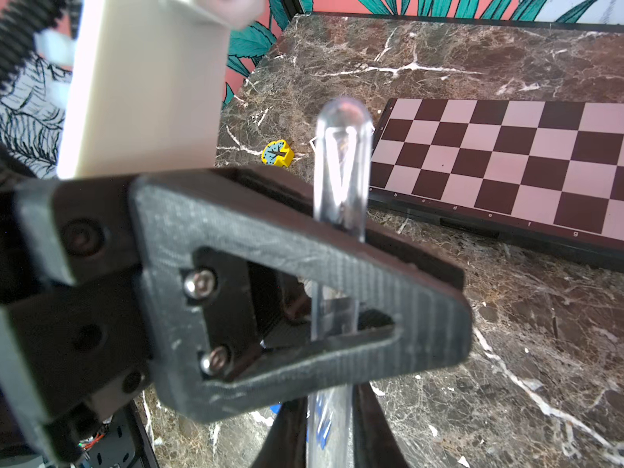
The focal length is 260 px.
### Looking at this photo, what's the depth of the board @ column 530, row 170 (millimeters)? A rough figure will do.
254 mm.

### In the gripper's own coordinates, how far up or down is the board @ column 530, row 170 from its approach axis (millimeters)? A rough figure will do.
Up by 32 mm.

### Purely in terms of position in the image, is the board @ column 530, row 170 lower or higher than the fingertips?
Higher.

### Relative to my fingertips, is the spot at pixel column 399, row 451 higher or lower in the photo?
Lower.

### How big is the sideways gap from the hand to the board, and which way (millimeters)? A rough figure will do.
Right by 197 mm.

